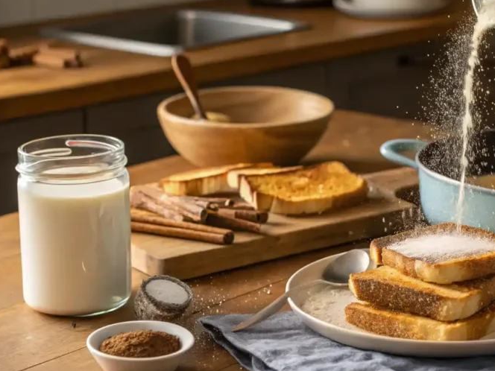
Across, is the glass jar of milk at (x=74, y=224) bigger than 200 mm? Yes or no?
no
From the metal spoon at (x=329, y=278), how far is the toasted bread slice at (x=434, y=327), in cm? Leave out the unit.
15.4
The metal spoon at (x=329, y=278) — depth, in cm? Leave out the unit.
126.3
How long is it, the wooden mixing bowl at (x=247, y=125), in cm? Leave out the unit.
18.6
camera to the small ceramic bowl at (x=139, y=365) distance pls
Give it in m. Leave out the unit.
1.092
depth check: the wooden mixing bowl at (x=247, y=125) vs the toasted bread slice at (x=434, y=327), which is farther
wooden mixing bowl
